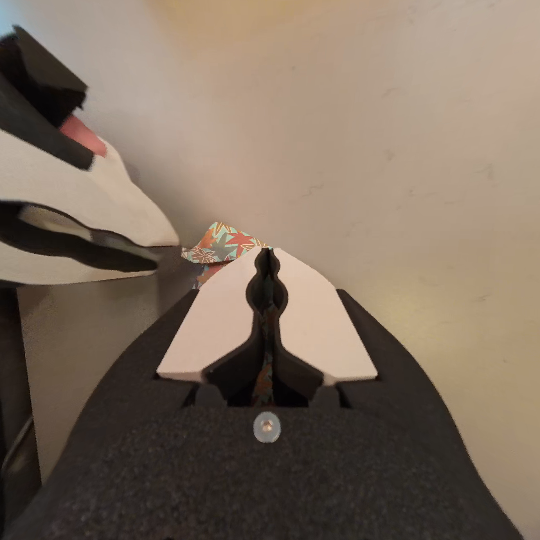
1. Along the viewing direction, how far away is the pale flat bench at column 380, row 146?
14.7 cm
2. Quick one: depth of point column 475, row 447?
11.8 cm
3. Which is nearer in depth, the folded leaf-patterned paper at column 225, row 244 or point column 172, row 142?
The folded leaf-patterned paper at column 225, row 244
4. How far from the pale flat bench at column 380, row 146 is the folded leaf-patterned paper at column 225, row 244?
11.9 cm
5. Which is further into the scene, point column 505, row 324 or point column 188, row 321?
Point column 505, row 324
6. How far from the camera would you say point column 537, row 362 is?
12.0 cm
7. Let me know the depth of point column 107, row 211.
9.7 cm
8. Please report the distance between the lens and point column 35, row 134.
7.2 cm
